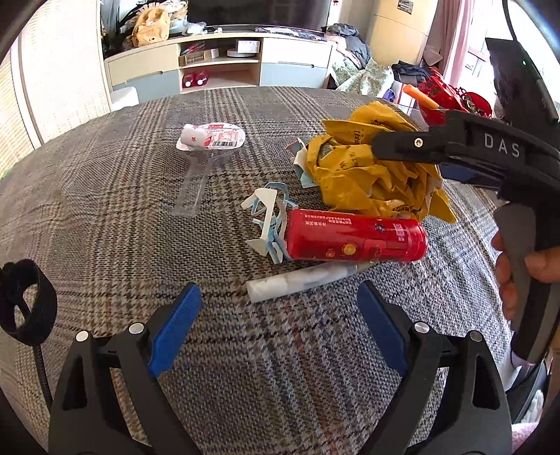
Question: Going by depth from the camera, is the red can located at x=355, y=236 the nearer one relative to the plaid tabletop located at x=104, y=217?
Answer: yep

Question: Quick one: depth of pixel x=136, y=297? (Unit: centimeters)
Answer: The camera is 11.0 cm from pixel x=136, y=297.

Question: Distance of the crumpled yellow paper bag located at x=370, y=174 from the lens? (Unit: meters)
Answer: I'd estimate 0.126 m.

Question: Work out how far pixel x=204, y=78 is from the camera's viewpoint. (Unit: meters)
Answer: Around 1.126 m.

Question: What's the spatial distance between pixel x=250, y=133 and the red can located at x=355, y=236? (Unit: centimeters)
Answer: Straight line: 18.3 cm.

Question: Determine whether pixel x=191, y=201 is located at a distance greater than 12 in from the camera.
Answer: nope

